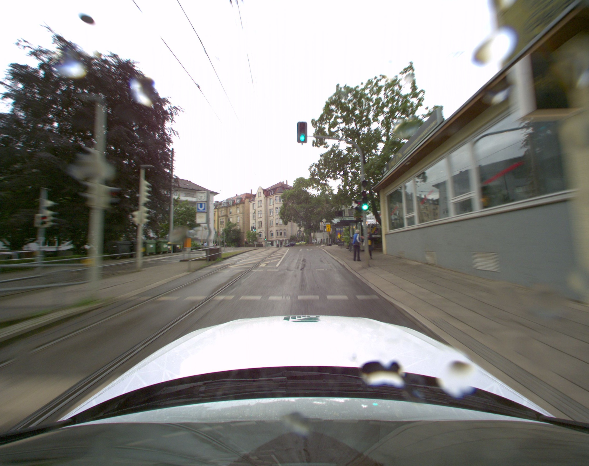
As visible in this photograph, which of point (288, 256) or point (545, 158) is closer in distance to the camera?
point (545, 158)

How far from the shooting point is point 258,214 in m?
78.5

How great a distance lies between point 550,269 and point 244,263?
11.7 metres

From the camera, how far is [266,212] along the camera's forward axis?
251 ft

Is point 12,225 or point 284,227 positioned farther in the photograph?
point 284,227

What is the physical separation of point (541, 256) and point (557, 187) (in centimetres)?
141

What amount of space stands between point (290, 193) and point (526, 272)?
44.7 metres

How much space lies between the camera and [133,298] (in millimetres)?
6217

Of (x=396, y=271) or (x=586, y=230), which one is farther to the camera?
(x=396, y=271)

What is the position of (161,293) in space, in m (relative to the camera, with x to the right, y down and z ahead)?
(-4.13, 1.82, 6.63)

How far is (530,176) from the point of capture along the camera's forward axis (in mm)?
5141

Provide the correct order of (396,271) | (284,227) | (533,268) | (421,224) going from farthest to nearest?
1. (284,227)
2. (421,224)
3. (396,271)
4. (533,268)

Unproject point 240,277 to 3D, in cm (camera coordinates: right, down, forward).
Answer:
(-226, 174, 853)

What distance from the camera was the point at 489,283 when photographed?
227 inches

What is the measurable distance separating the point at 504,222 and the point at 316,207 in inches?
1601

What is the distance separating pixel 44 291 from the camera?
7.91 metres

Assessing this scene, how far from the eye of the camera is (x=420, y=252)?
30.4ft

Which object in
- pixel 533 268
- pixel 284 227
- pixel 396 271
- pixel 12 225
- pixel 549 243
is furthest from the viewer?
pixel 284 227

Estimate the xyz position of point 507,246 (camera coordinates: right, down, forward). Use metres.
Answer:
(5.00, 0.34, 5.27)

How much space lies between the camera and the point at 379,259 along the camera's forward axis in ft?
38.1

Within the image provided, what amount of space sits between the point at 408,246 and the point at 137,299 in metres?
10.6

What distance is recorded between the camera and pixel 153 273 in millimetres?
10793

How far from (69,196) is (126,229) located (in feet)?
14.9
